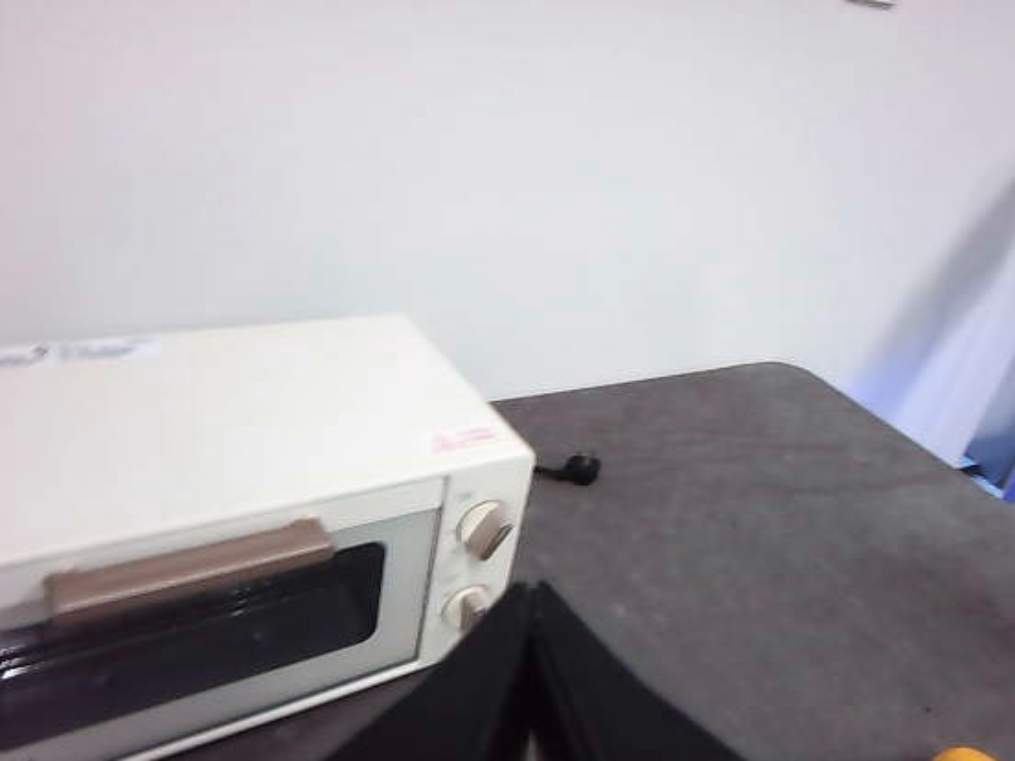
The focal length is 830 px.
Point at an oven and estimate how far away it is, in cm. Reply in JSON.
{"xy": [205, 550], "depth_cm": 42.9}
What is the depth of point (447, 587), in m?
0.563
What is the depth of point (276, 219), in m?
0.740
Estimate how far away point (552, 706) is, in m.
0.098
